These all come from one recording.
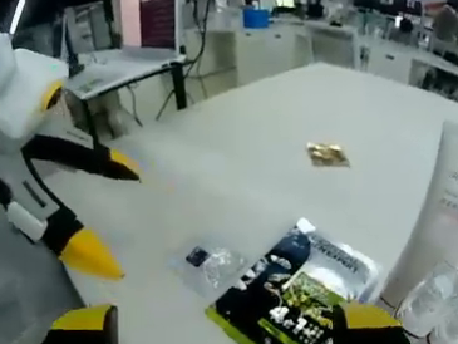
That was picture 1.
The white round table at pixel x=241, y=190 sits 38 centimetres from the camera.
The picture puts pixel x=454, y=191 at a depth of 11 centimetres.
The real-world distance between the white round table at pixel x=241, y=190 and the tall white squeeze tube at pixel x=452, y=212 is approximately 28 centimetres.
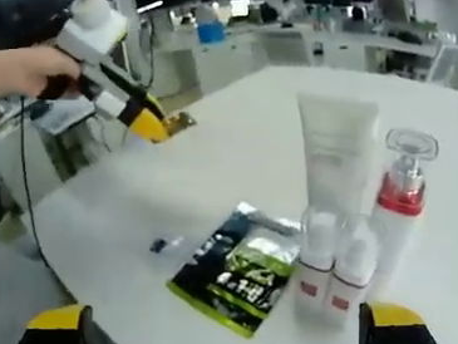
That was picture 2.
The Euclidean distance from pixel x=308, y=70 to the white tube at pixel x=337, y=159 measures 100 centimetres.
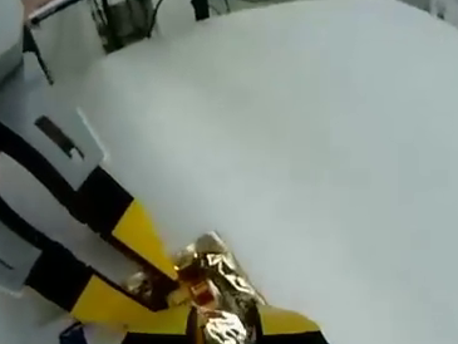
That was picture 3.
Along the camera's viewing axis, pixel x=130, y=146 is 21 centimetres out.
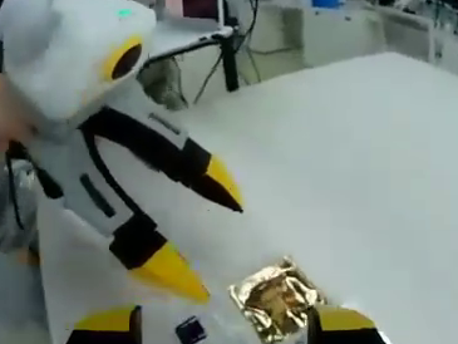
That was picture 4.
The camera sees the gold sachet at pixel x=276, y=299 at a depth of 20 centimetres.
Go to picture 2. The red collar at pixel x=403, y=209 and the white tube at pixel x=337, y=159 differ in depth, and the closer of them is the red collar.
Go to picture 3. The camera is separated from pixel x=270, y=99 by 24 centimetres.
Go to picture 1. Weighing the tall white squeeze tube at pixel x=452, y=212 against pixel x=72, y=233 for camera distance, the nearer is the tall white squeeze tube at pixel x=452, y=212.
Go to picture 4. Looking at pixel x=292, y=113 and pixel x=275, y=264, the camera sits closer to pixel x=275, y=264.
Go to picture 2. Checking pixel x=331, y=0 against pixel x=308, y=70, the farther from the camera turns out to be pixel x=331, y=0.
